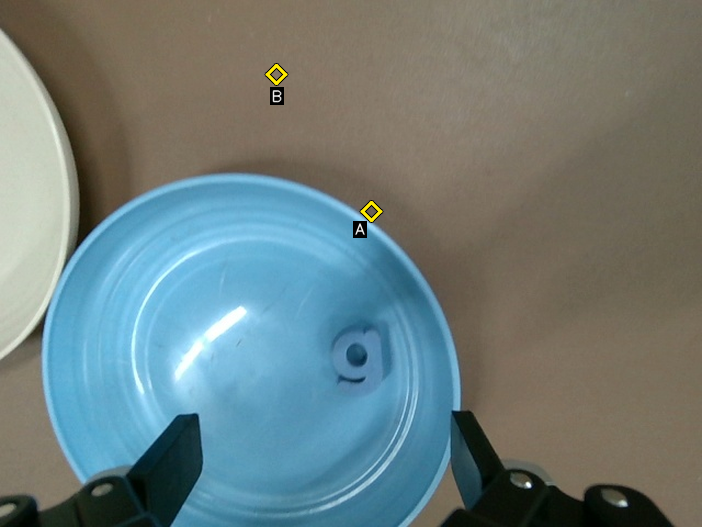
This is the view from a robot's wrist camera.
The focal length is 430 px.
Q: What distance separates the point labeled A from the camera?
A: Approx. 20.3cm
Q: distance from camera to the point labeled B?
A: Approx. 19.7cm
